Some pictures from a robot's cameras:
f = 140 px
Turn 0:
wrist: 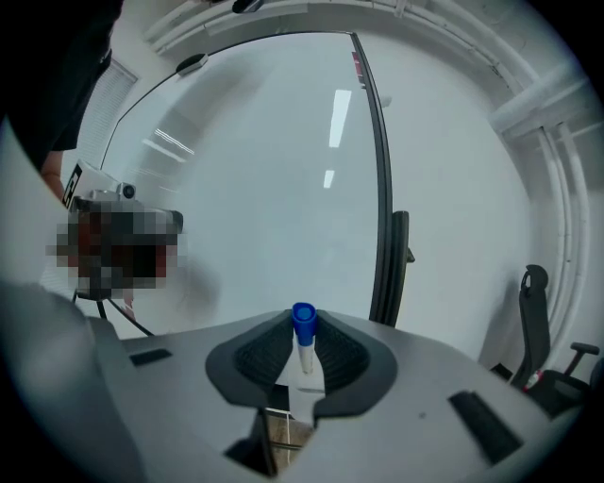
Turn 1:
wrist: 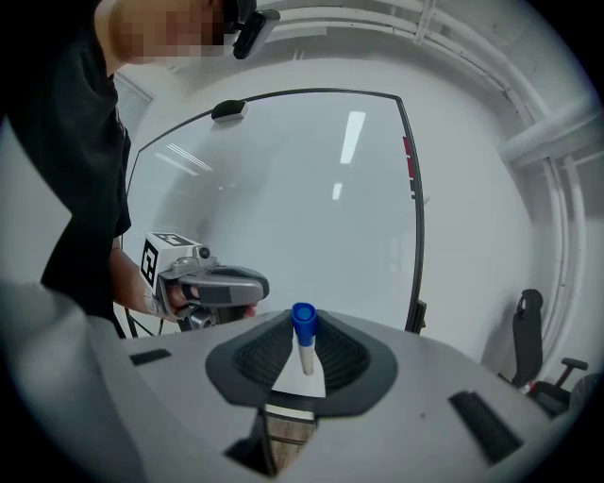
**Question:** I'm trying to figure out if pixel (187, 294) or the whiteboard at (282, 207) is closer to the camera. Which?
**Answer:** pixel (187, 294)

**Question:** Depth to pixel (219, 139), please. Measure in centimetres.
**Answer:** 33.9

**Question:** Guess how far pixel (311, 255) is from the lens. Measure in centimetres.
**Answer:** 30.2

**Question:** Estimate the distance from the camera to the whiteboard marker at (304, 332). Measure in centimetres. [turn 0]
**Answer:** 9.8

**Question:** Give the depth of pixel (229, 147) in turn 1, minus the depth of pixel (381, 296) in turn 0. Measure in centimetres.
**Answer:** 15.2

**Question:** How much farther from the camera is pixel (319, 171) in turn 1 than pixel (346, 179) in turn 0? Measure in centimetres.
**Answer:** 11.4

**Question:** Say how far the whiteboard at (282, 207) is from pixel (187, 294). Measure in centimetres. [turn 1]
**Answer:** 24.1

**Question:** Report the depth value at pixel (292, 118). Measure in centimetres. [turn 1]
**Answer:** 30.9

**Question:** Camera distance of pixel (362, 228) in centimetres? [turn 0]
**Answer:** 18.7

